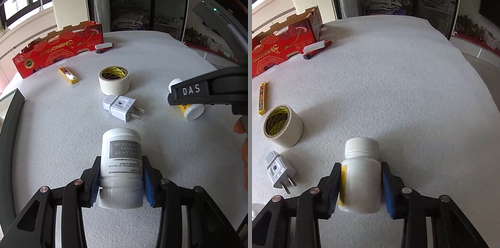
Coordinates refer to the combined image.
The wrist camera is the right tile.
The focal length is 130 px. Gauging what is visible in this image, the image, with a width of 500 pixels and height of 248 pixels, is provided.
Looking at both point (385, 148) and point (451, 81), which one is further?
point (451, 81)

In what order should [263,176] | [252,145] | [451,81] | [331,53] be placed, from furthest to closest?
[331,53] > [451,81] > [252,145] > [263,176]

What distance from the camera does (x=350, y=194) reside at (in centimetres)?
8.5

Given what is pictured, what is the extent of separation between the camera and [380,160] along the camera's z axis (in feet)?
0.40

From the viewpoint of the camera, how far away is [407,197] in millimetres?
70

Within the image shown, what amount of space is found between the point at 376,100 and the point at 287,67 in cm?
22.6

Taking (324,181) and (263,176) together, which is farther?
(263,176)

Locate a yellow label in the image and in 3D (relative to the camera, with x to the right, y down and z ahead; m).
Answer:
(343, 184), at (-0.025, 0.047, 0.091)

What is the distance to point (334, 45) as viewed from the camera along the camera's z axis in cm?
24.5

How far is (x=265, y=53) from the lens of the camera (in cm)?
19.1

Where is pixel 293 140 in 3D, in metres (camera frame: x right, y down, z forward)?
(-0.095, 0.018, 0.127)

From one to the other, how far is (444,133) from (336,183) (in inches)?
4.87

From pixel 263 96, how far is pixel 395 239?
0.954 feet

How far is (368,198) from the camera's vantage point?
3.30 inches

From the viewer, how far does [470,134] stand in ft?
0.44

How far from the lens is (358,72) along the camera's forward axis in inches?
7.38

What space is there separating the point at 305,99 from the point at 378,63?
0.13 m

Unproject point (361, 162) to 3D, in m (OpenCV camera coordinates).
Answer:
(-0.011, 0.029, 0.095)
